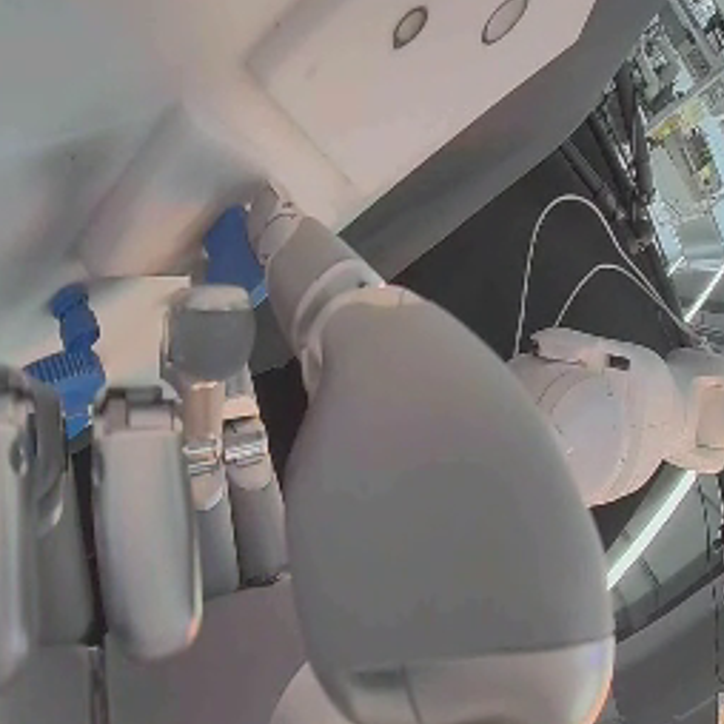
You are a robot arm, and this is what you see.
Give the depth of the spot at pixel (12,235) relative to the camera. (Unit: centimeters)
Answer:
6.7
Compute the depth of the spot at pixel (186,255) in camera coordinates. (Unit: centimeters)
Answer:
12.6
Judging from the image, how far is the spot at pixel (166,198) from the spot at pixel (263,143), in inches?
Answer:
1.4
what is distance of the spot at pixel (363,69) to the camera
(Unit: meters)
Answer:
0.100
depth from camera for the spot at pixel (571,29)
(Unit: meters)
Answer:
0.169
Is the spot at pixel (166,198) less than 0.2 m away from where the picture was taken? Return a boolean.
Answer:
True
